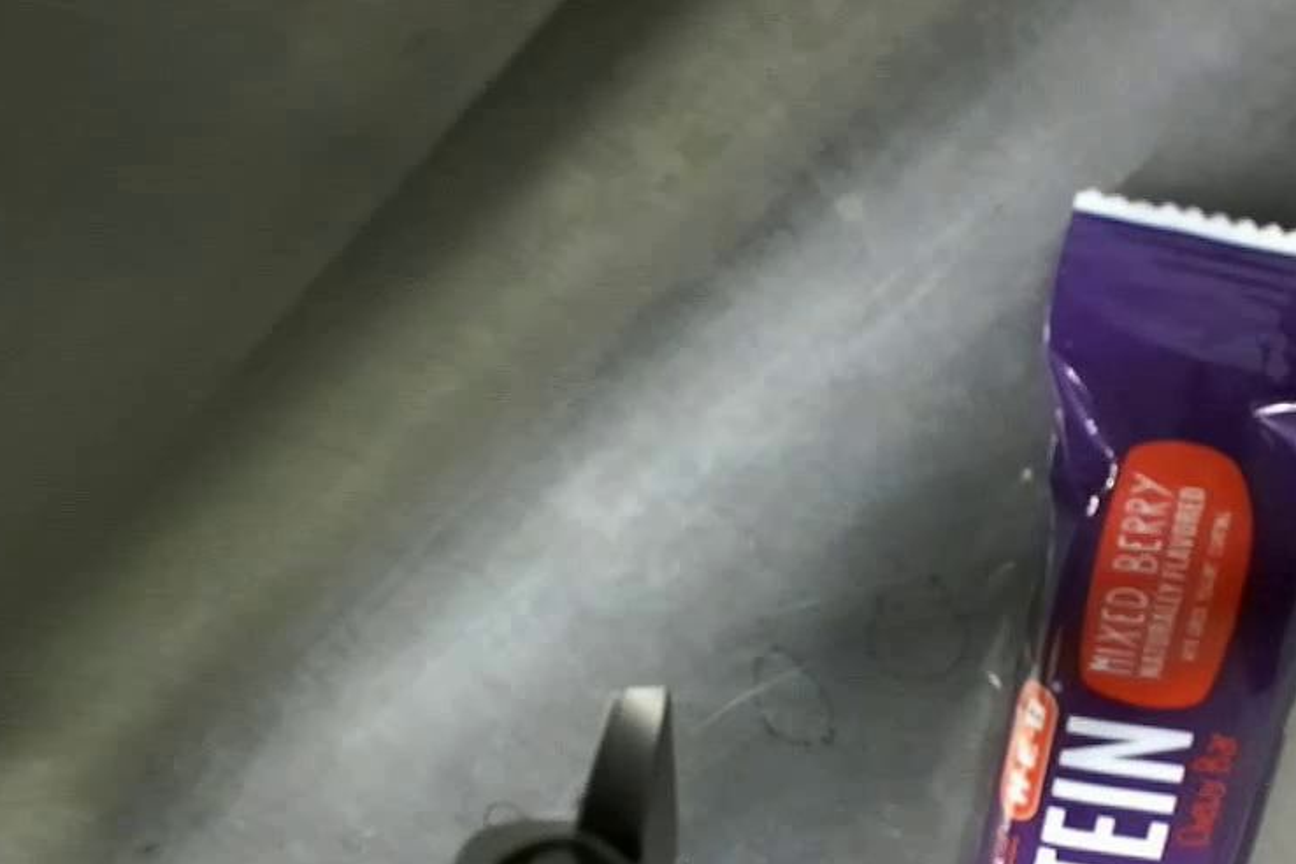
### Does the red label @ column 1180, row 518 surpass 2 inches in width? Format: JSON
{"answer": false}

